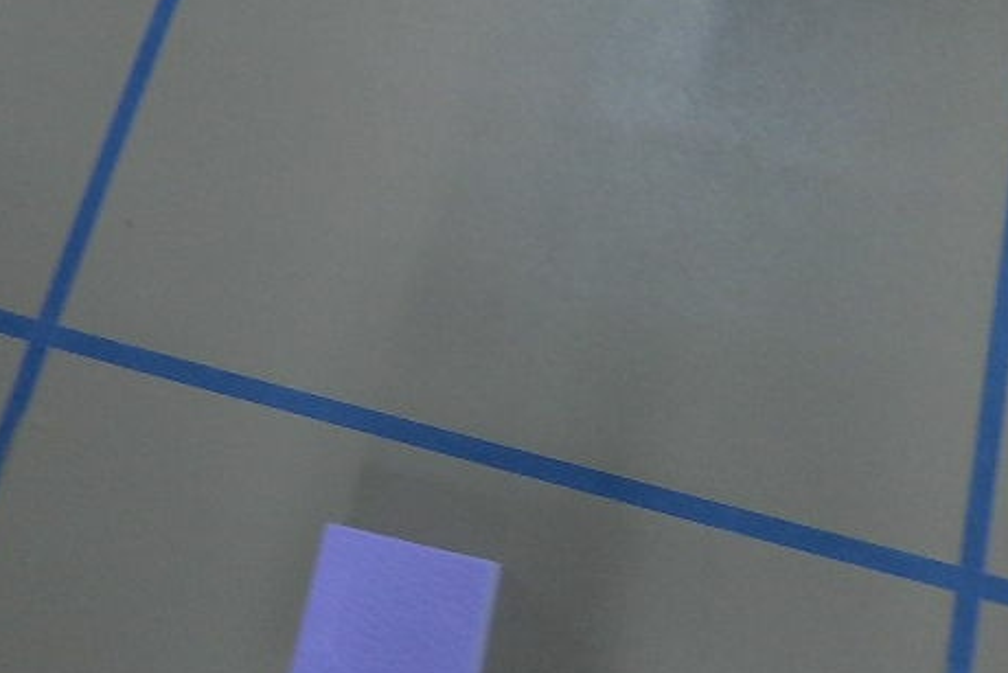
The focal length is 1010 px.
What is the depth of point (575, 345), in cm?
43.1
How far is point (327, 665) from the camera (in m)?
0.345
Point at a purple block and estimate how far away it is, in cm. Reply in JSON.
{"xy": [388, 654], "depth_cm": 34.5}
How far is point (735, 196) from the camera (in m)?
0.446
